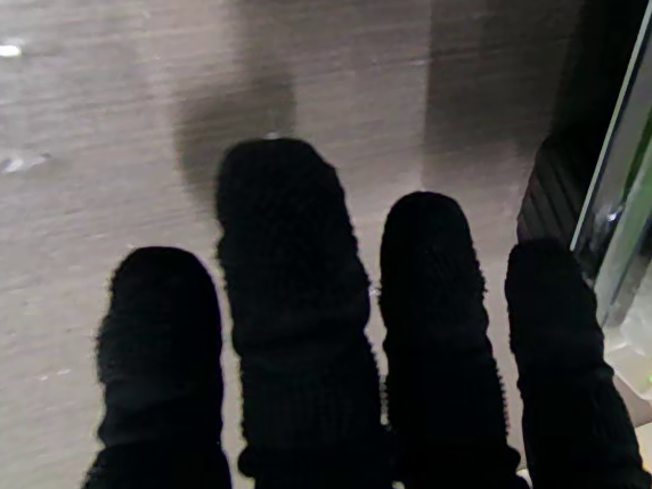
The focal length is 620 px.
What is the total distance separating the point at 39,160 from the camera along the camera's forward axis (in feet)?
0.436

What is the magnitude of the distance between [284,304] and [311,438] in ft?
0.061

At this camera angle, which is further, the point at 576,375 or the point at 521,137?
the point at 521,137

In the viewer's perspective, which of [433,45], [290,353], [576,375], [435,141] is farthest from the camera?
[435,141]

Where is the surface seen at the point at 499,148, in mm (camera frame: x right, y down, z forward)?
(47, -26, 162)

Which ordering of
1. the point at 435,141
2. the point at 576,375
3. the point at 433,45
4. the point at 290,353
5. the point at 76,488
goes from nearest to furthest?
the point at 290,353, the point at 576,375, the point at 433,45, the point at 435,141, the point at 76,488

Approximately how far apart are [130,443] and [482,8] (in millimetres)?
105

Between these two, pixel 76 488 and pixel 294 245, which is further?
pixel 76 488

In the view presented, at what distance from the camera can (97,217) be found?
148mm

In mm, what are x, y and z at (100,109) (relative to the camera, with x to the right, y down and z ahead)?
(-41, -25, 127)

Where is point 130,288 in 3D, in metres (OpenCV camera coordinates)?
(-0.031, 0.007, 0.110)

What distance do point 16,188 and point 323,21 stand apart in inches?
2.75

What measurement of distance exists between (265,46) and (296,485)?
0.264 feet

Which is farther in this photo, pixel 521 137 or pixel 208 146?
pixel 521 137

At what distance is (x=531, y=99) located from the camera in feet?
0.496

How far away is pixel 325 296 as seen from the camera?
88mm

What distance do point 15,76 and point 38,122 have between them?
10 mm

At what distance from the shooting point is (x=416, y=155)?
15.7 cm

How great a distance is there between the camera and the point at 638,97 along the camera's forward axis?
109 mm

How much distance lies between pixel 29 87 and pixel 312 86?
0.051 metres

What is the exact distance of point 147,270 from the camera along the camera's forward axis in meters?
0.111

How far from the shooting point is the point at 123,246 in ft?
0.516

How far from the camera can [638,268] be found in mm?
133
